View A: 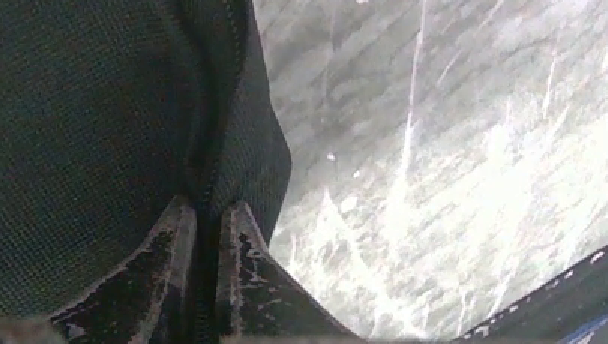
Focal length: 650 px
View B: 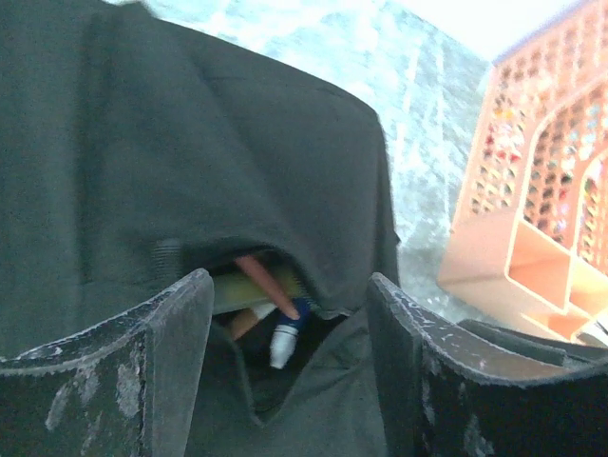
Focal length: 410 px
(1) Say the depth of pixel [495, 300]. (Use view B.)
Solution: Around 41.2 centimetres.
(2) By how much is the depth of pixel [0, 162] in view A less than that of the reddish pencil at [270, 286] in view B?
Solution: 8.8 centimetres.
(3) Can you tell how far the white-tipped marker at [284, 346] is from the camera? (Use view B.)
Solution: Around 26.8 centimetres.
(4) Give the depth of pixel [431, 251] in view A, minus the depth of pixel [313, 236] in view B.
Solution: 5.7 centimetres.
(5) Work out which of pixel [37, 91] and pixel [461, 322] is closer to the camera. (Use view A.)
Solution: Pixel [37, 91].
